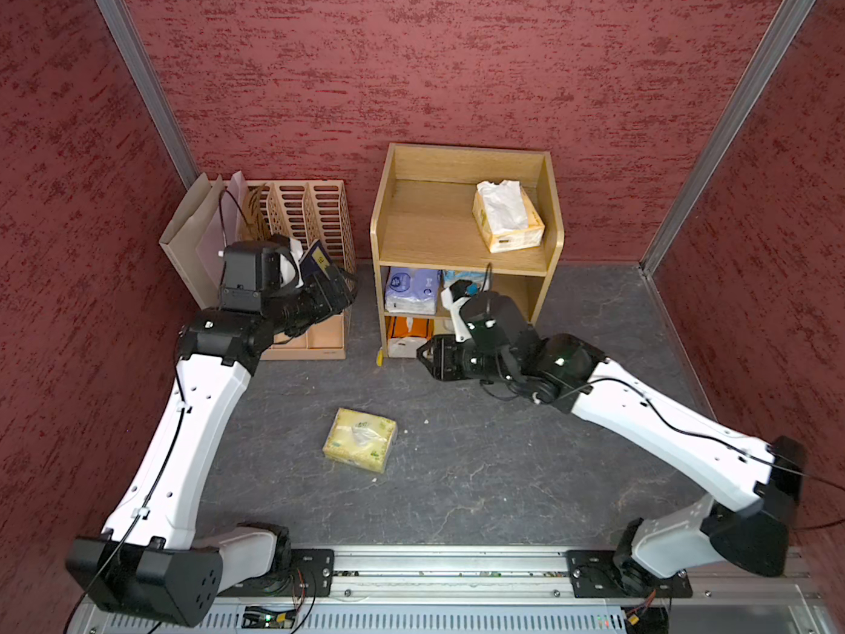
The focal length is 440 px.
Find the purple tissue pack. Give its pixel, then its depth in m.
(408, 290), 0.869 m
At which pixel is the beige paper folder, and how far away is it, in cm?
(198, 212), 89.9 cm
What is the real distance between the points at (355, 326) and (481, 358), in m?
0.566
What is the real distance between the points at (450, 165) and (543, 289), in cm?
32.6
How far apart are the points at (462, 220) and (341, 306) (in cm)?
33.6
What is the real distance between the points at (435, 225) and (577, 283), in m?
0.539
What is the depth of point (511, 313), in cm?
52.6
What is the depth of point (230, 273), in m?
0.523
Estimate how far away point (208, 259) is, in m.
0.854
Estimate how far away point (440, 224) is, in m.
0.854
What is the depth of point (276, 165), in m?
1.036
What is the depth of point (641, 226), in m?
1.183
